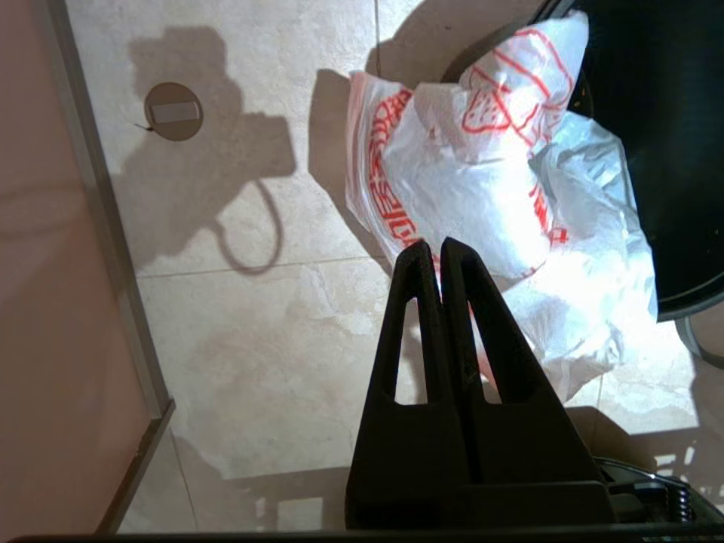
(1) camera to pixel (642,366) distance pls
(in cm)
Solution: 70.1
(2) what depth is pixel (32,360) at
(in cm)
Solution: 41.9
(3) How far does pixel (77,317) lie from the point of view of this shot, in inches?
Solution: 19.3
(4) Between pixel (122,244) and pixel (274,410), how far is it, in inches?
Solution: 11.5
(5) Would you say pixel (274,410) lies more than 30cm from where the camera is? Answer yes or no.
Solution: yes
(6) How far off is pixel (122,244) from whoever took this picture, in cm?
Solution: 58.2
